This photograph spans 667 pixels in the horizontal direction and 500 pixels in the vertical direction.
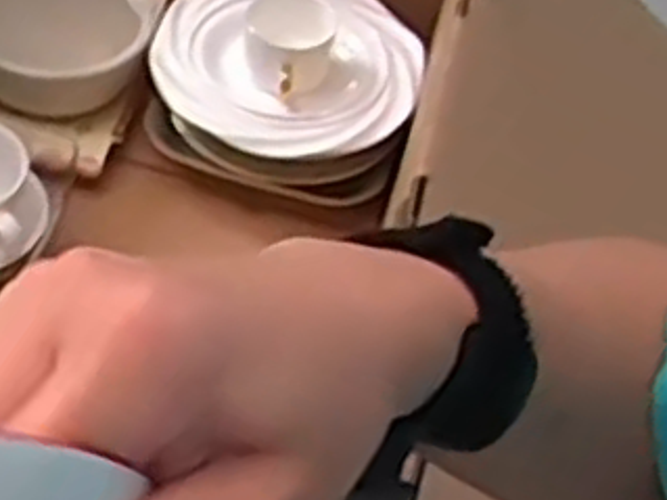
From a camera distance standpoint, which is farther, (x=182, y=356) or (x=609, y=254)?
(x=609, y=254)

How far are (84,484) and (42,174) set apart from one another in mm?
811

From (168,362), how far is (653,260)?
224 mm

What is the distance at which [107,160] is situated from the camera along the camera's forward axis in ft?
3.466

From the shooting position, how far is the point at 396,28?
1.095 meters

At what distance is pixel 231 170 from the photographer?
3.394ft

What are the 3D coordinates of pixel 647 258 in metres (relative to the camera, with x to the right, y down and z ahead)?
(0.097, 0.002, 0.418)

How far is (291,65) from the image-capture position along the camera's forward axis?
101.2 centimetres

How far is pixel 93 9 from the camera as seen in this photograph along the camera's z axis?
1091 mm

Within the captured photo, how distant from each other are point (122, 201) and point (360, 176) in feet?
0.656

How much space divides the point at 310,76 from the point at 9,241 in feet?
0.915

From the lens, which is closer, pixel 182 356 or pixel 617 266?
pixel 182 356

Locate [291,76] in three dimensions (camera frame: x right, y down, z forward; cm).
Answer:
(-3.3, -13.7, 101.4)

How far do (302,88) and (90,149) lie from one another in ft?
0.590

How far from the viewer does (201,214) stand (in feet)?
3.462

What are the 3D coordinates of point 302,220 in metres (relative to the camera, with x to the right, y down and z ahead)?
(-0.026, -0.024, 1.056)

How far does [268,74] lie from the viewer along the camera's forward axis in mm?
1016

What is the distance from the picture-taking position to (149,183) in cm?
105.9

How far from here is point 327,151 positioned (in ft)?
3.235

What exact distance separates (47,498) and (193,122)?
2.620 ft
